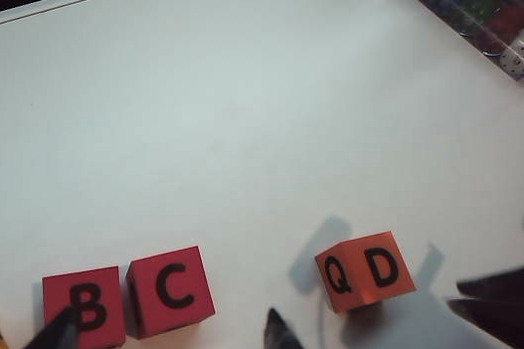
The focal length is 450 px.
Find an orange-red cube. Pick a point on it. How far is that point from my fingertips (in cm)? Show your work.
Where the fingertips would meet: at (170, 325), depth ≈ 9.5 cm
Orange-red cube: at (365, 270), depth ≈ 36.3 cm
Forward = object depth − fingertip depth = 36.3 − 9.5 = 26.8 cm
Right of the fingertips ≈ 13.0 cm
Down from the fingertips ≈ 6.4 cm
Total distance = √(forward² + right² + down²) = √(26.8² + 13.0² + 6.4²) = 30.5 cm
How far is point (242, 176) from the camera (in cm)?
43.4
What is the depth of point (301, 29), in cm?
54.5
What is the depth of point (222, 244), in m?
0.40
